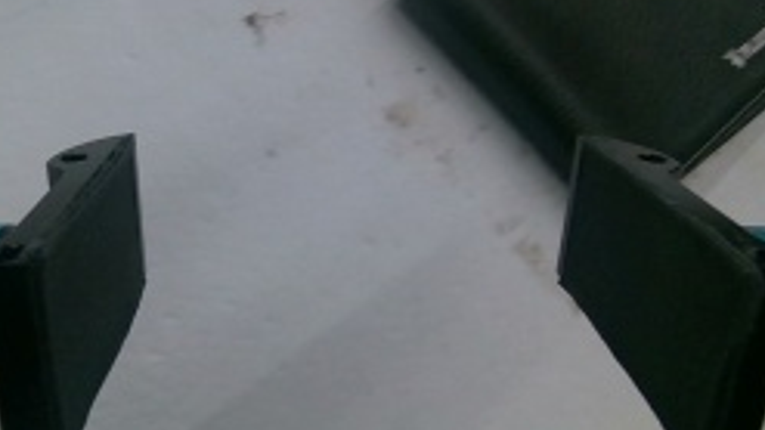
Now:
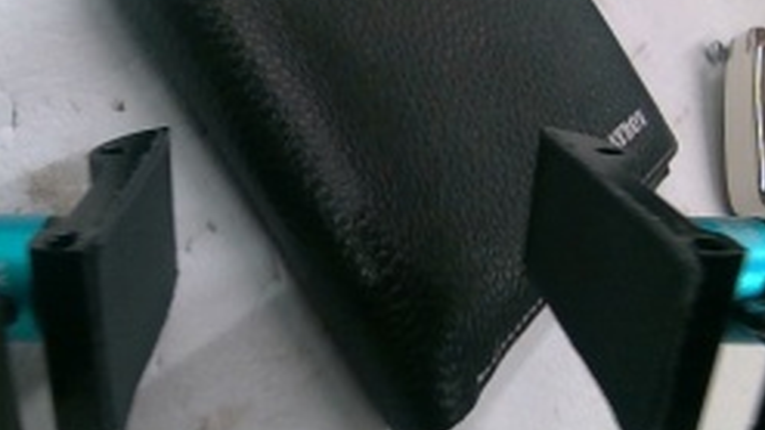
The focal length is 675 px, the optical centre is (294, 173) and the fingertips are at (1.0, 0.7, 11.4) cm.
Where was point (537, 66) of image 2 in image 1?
out of view
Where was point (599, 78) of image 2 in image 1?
out of view
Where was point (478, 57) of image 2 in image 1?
[640, 1]
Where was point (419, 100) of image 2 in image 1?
[600, 36]
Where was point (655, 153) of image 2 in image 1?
out of view
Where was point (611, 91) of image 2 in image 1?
[754, 5]
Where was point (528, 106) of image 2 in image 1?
[682, 26]
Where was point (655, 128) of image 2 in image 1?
out of view
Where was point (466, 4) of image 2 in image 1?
out of view
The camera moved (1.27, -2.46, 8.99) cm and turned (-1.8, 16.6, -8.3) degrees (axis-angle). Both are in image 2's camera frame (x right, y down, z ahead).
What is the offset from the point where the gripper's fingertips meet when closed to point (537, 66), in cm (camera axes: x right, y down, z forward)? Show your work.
Match in image 1: out of view, so can't triangulate
Estimated depth ≈ 14.5 cm
Right of the camera = (x - centre x) · depth / focal length = (537 - 294) · 14.5 / 675 = 5.2 cm
Down from the camera = (y - centre y) · depth / focal length = (66 - 173) · 14.5 / 675 = -2.3 cm
From the fingertips = (right, down, depth) - fingertips = (5.2, -2.3, 14.5) - (1.0, 0.7, 11.4) = (4.2, -3.0, 3.1) cm
Would the fingertips close on that exact spot? no
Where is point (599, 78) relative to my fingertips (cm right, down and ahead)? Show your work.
Match in image 1: out of view, so can't triangulate
Estimated depth ≈ 15.5 cm
Right of the camera = (x - centre x) · depth / focal length = (599 - 294) · 15.5 / 675 = 7.0 cm
Down from the camera = (y - centre y) · depth / focal length = (78 - 173) · 15.5 / 675 = -2.2 cm
From the fingertips = (right, down, depth) - fingertips = (7.0, -2.2, 15.5) - (1.0, 0.7, 11.4) = (6.0, -2.9, 4.1) cm
Would the fingertips close on that exact spot? no
